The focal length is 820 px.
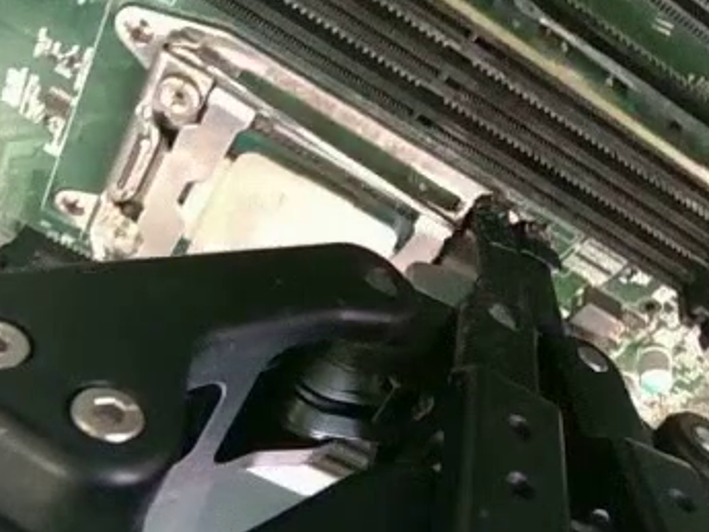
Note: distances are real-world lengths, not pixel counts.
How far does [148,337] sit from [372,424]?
1.51 inches

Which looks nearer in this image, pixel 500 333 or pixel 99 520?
pixel 99 520

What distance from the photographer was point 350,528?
75mm

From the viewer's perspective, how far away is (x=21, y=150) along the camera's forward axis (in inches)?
7.73

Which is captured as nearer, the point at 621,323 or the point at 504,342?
the point at 504,342

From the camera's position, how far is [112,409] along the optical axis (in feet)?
0.240

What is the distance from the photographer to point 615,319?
18.2 centimetres

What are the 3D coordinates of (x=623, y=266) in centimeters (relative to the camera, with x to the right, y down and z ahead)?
(6.1, 0.0, 17.9)

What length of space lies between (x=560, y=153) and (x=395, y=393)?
2.80 inches

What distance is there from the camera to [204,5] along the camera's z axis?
15.9 cm

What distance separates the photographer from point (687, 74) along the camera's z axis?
5.75 inches

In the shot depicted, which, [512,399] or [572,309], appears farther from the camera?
[572,309]

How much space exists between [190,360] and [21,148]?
133 mm

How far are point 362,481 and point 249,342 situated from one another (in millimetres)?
21

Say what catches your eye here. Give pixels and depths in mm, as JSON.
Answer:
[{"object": "cpu", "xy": [268, 192], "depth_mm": 177}]

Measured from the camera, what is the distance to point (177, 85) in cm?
16.5

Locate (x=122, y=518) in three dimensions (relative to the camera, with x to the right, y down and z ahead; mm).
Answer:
(-20, 22, 71)

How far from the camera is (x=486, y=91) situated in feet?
0.501
